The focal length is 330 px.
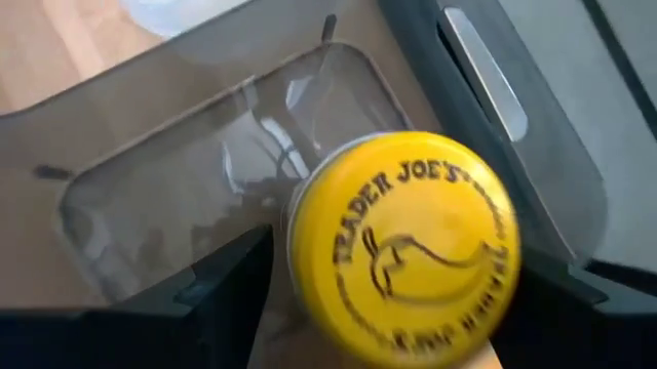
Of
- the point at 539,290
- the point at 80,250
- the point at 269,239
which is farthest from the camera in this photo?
the point at 80,250

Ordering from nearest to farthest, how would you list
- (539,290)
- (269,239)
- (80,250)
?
(539,290) → (269,239) → (80,250)

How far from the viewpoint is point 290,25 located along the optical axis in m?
0.17

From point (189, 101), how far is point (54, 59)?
0.07 m

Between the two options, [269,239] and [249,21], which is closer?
[269,239]

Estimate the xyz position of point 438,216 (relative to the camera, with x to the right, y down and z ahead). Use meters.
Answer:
(0.022, 0.007, 0.066)

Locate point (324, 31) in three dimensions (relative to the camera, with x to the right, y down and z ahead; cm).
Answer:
(-0.1, -8.0, 17.4)

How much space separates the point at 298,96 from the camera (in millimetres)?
174

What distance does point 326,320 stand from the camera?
0.06 meters

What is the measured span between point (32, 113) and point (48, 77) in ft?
0.06

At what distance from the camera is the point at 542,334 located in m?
0.07

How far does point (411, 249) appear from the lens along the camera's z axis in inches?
2.54

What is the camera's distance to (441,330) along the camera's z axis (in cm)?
6.4

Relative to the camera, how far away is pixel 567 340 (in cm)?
6.1

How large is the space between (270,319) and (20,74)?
0.547 feet

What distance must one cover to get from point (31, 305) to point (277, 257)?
0.11 m

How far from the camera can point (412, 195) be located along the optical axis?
0.216 feet

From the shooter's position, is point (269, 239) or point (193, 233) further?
point (193, 233)

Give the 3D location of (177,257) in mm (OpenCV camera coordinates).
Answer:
(-72, 36, 160)

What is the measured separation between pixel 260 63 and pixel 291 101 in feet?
0.08

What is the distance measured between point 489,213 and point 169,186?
5.66 inches

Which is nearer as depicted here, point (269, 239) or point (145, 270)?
point (269, 239)

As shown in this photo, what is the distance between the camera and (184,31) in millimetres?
168
